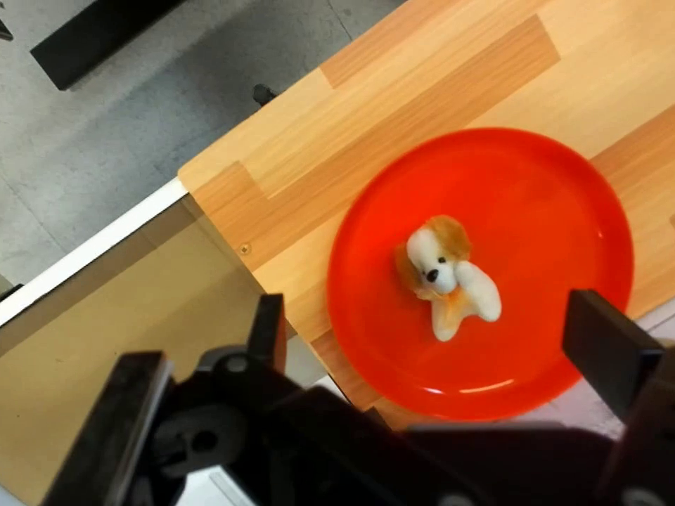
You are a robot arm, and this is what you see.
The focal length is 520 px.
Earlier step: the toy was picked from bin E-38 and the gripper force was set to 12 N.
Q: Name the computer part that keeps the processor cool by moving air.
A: The fan.
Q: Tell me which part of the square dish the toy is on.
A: The dish is round; the toy is near its middle.
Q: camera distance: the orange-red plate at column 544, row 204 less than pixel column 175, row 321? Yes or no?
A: yes
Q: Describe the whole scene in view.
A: A small plush dog in white and tan sits on a round, plain dish on a wood-patterned surface. Black gripper parts reach in along the bottom of the view. A grey floor shows at the upper left, and a flat tan surface with a white edge is at the lower left.
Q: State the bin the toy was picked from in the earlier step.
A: The toy was picked from bin E-38.
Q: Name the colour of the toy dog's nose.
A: Black.
